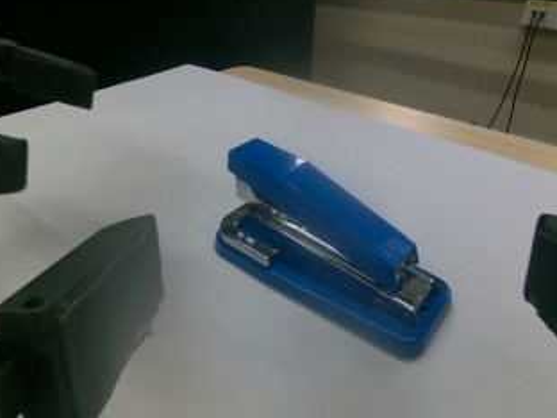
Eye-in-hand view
**Question:** How big is the stapler @ 332,240 along its longest side?
**Answer:** 13.0 cm

**Question:** Edge to edge, how wide is the stapler @ 332,240?
**Answer:** 5.9 cm

**Question:** I want to know how far the stapler @ 332,240 is from the camera.
**Answer:** 18.7 cm

